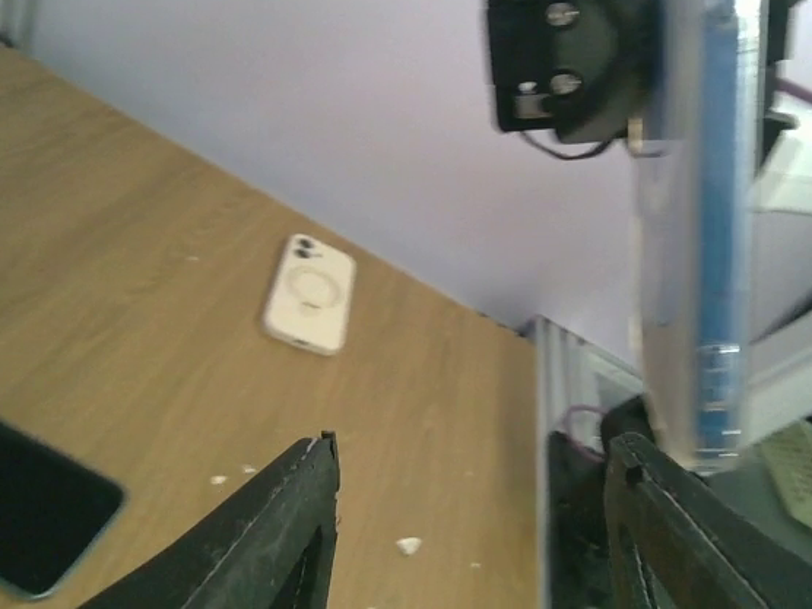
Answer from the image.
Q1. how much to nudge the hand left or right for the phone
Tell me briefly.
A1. Probably 23.6 centimeters to the left.

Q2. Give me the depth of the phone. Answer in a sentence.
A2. Its depth is about 32.6 centimeters.

